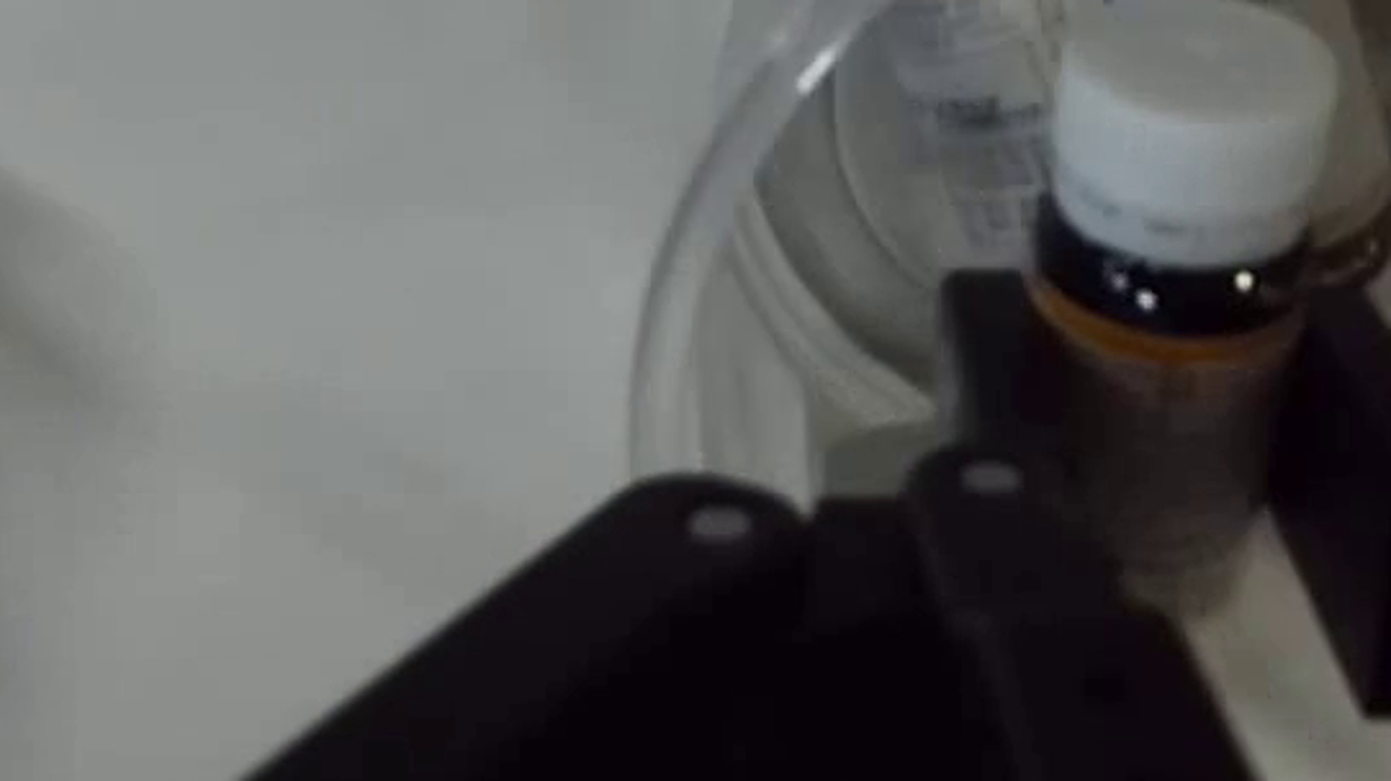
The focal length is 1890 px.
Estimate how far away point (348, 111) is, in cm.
21.5
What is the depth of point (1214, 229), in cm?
14.9
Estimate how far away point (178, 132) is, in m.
0.214
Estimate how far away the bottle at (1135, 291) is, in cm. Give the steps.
True size ≈ 2.2 cm
Opposite edges: (1030, 274), (1302, 318)
Size in pixels = √((1302 - 1030)² + (318 - 274)²) = 276 px
Distance = focal length × true size / size in pixels = 1890 × 2.2 / 276 = 15.1 cm
